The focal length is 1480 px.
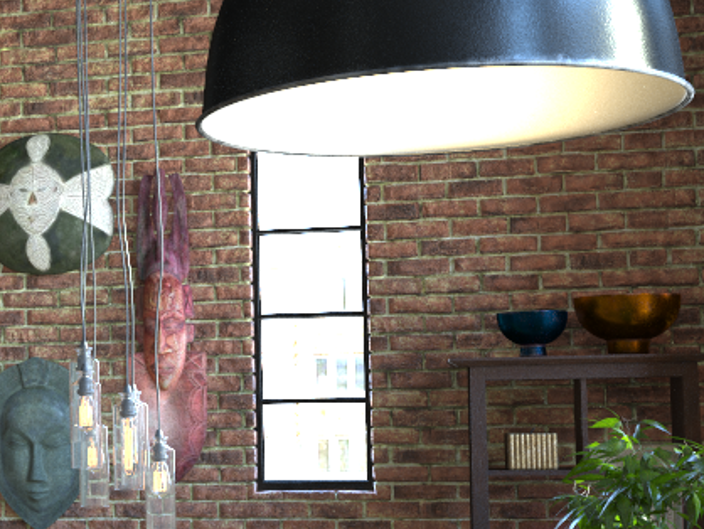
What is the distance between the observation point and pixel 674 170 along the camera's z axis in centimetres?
537

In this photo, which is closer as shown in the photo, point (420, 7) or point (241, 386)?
point (420, 7)

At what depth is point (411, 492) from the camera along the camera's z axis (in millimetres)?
5308

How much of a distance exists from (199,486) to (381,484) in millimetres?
639

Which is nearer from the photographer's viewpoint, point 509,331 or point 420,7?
point 420,7

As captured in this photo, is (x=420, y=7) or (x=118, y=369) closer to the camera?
(x=420, y=7)

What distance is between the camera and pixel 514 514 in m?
5.29

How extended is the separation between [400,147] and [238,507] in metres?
3.53

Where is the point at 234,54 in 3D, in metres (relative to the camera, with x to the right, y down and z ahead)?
(-0.12, -0.22, 1.58)

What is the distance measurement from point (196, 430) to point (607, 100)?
3.63 meters

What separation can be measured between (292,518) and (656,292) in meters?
1.45

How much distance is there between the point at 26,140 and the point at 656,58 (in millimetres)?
4077

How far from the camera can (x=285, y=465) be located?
5458mm

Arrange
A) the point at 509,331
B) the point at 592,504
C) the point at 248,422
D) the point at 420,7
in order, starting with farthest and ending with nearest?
the point at 248,422 → the point at 509,331 → the point at 592,504 → the point at 420,7

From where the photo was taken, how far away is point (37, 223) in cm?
531

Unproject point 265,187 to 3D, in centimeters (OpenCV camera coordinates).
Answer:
(-32, -28, 555)

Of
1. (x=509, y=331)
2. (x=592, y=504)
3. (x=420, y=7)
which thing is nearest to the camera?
(x=420, y=7)

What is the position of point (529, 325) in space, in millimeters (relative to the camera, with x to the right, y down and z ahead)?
(552, 199, 4969)

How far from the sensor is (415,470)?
5314 mm

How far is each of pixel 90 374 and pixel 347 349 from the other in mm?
1867

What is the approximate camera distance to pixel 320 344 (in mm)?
5491

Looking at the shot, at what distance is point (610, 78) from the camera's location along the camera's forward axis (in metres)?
1.86

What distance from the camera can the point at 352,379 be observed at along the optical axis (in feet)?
18.0
